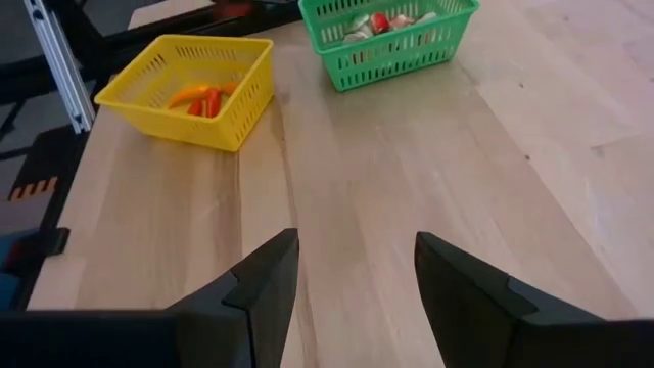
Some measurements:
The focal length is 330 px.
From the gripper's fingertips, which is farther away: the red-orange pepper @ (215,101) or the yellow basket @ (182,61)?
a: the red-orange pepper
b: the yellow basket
b
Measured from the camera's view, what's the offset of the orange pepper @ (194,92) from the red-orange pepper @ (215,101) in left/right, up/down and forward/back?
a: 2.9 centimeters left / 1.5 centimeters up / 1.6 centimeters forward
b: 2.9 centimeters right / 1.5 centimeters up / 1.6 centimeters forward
a
